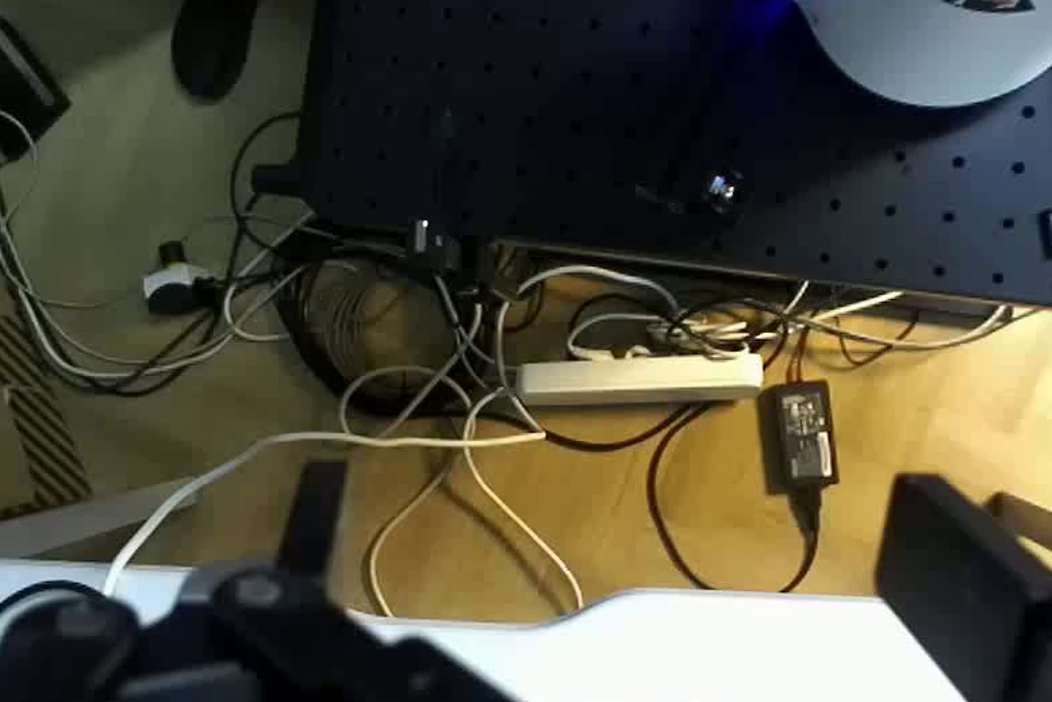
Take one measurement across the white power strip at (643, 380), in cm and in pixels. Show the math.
Physical size ≈ 30.8 cm
Opposite edges: (516, 385), (761, 376)
Size in pixels = sqrt((761 - 516)^2 + (385 - 376)^2) = 245 px
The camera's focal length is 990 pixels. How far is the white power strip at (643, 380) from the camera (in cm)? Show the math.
Distance from the camera = focal length * physical size / size in pixels = 990 * 30.8 / 245 = 124.5 cm
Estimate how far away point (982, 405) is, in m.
1.272
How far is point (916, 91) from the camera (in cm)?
55.3
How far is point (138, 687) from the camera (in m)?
0.106
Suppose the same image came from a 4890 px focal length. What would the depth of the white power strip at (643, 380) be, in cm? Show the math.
Distance from the camera = focal length * physical size / size in pixels = 4890 * 30.8 / 245 = 614.7 cm
